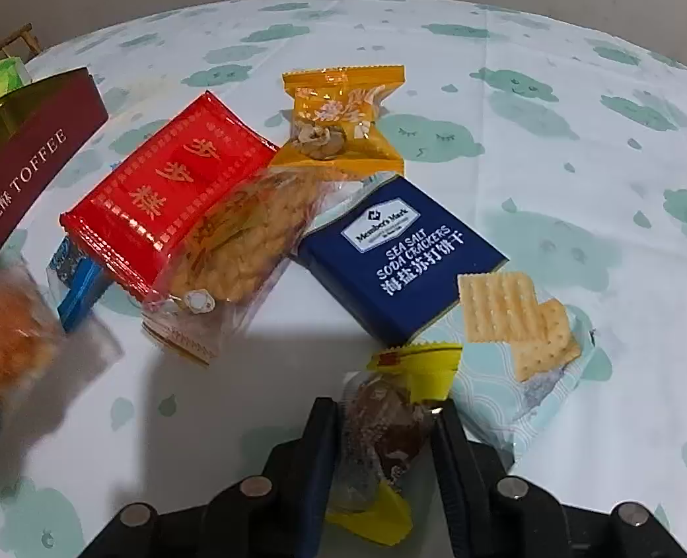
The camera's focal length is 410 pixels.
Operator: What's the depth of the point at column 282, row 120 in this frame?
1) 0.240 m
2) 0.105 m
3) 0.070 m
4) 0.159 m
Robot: 1)
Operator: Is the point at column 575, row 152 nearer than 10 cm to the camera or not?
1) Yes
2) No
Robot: 2)
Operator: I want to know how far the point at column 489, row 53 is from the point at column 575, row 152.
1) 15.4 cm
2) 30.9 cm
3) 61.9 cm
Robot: 1)
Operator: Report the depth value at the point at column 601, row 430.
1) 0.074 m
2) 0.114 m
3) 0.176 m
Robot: 2)
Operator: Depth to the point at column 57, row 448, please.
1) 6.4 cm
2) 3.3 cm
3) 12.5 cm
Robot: 3)
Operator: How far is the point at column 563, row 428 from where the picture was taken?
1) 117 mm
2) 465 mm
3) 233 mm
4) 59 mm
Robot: 1)
